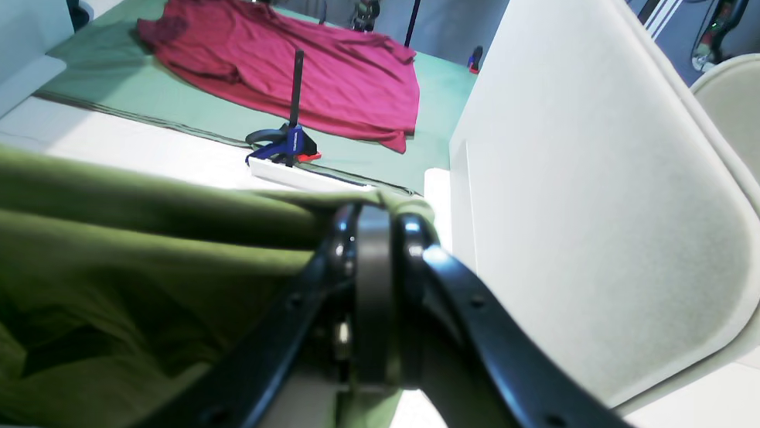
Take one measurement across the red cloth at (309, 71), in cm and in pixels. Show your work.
Real span ≈ 71.4 cm
Edges: (138, 24), (418, 101)
Span in pixels = √((418 − 138)² + (101 − 24)²) = 290 px
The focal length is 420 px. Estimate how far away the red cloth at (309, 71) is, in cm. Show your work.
Distance from the camera = focal length × real span ÷ span in pixels = 420 × 71.4 ÷ 290 = 103.4 cm
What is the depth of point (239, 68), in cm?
100.6
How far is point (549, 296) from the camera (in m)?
0.462
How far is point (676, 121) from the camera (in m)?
0.322
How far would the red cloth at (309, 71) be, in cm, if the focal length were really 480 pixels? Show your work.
Distance from the camera = focal length × real span ÷ span in pixels = 480 × 71.4 ÷ 290 = 118.2 cm
